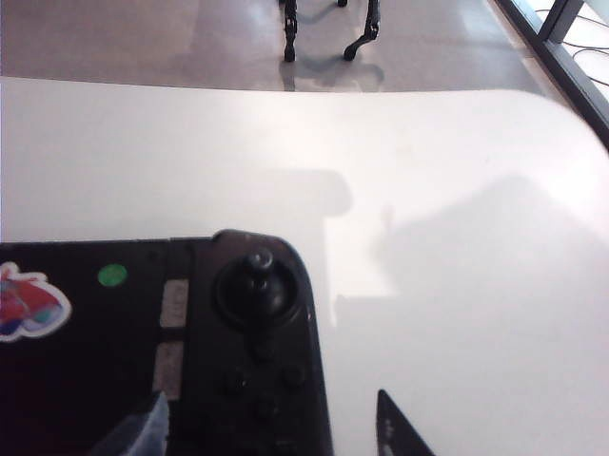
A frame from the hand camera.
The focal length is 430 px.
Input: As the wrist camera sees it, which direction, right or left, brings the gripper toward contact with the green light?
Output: left
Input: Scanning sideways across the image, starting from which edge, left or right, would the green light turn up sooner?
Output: left
